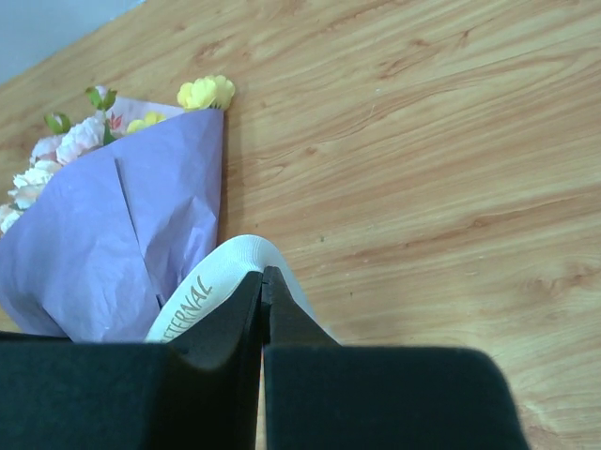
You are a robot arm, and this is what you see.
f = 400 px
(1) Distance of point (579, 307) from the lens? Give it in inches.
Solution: 10.6 in
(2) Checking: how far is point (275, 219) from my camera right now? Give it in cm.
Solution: 37.2 cm
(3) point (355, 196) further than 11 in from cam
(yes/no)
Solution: yes
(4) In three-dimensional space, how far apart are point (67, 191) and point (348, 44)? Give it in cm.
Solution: 29.9 cm
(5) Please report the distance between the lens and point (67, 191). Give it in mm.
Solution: 335 mm
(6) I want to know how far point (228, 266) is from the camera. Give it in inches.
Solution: 6.4 in
